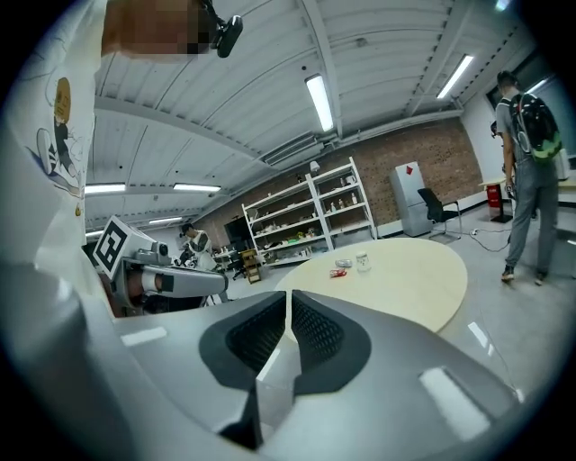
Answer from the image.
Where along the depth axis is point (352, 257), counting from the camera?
It's 34.0 in away.
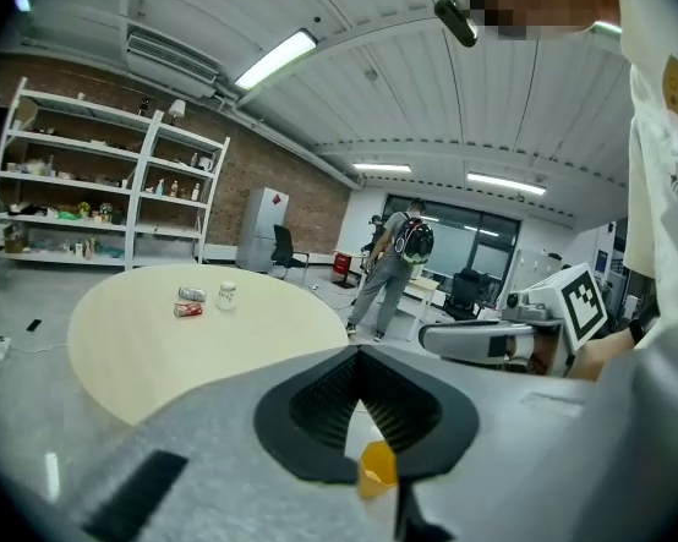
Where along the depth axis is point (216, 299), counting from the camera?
It's 27.0 in away.
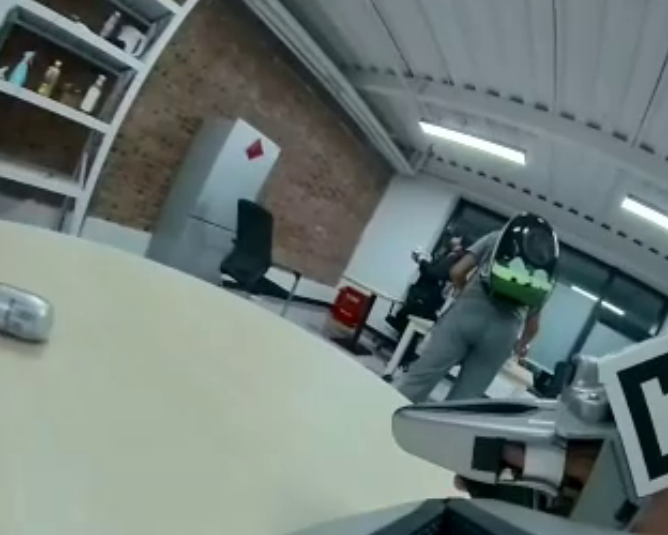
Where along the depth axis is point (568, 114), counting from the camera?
It's 89.7 in away.
